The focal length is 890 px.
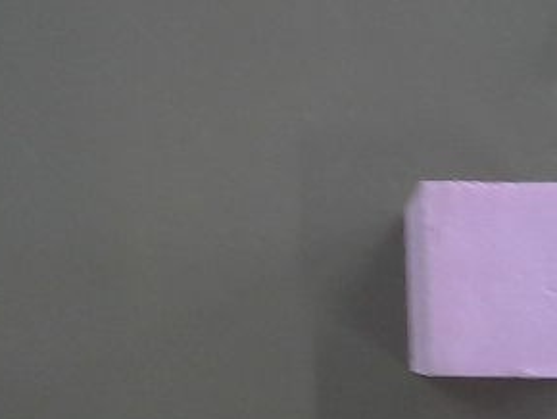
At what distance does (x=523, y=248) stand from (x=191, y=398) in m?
0.129

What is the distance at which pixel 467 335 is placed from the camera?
0.851ft

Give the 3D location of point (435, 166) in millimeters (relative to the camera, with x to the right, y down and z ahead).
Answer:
(58, -16, 328)

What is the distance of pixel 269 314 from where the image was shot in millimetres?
320

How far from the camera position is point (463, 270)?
262 millimetres

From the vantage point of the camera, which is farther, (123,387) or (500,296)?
(123,387)

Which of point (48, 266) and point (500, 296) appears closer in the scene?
point (500, 296)

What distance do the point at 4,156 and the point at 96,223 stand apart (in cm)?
4.2

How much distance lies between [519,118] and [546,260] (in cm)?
8.5

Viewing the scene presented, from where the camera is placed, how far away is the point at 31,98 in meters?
0.335

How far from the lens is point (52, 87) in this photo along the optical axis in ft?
1.100

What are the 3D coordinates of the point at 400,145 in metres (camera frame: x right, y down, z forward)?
(0.045, -0.024, 0.329)

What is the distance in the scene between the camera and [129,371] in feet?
1.044

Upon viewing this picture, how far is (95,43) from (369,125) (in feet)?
0.350

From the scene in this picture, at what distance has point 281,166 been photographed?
0.329m

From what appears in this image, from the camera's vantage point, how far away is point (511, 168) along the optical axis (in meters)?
0.327

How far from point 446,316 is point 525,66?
121mm

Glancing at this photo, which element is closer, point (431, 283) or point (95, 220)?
point (431, 283)

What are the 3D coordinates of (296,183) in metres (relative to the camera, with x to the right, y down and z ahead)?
(0.007, -0.010, 0.328)

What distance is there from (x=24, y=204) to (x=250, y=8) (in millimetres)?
110

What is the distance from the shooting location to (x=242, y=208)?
0.326 m
